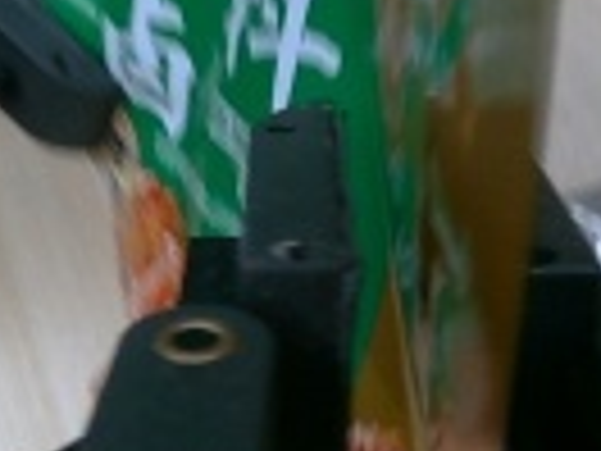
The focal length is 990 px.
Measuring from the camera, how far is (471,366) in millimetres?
81

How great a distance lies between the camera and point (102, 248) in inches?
10.65

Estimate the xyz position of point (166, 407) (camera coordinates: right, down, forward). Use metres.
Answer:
(-0.008, 0.011, 0.064)

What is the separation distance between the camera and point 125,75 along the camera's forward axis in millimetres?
179

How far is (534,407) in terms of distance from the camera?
79 mm

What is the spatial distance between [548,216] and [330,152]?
0.02 metres

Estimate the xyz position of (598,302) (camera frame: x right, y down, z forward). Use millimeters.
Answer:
(22, 6, 76)

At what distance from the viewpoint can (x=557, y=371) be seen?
77mm

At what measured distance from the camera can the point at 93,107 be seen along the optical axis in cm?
17.9

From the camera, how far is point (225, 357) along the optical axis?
0.07m

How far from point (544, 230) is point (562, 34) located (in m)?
0.21

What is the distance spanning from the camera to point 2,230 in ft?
0.91

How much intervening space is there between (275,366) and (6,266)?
0.718ft

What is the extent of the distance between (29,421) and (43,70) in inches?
4.26

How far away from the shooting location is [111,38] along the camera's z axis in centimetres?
17.8

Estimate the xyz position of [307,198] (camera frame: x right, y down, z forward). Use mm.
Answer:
(1, -2, 84)
